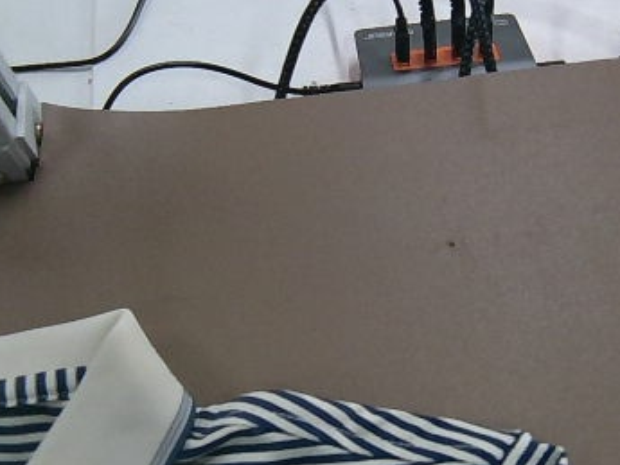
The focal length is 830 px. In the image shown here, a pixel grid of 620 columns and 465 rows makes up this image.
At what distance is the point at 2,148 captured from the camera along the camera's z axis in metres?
0.321

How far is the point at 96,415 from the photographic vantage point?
0.910ft

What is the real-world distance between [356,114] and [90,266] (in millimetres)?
122

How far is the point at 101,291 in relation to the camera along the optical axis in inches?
12.52

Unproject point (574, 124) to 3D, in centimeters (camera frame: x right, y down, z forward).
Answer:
(10.8, -4.4, 33.5)

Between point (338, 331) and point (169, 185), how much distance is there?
93mm

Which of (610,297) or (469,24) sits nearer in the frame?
(610,297)

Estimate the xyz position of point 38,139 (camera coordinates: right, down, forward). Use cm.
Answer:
(-10.7, -3.7, 34.1)

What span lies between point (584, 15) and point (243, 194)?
0.904ft

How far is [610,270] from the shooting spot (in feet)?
0.994

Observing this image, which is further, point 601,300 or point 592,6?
point 592,6

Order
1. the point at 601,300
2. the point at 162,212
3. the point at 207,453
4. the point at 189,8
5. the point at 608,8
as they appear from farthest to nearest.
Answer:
1. the point at 189,8
2. the point at 608,8
3. the point at 162,212
4. the point at 601,300
5. the point at 207,453

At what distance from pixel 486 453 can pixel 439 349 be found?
1.78 inches

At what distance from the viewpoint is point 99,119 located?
1.155ft

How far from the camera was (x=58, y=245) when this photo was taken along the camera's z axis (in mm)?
329

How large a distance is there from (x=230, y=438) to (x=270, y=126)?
135 mm

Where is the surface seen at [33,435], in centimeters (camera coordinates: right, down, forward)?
(-9.4, 6.9, 28.7)

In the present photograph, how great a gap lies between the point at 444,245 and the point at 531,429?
0.253 ft

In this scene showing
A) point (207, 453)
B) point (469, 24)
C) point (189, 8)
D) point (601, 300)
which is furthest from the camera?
point (189, 8)

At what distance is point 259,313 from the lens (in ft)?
1.011

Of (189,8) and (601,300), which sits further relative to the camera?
(189,8)

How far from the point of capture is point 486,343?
293mm

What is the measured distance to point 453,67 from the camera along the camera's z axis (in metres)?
0.444
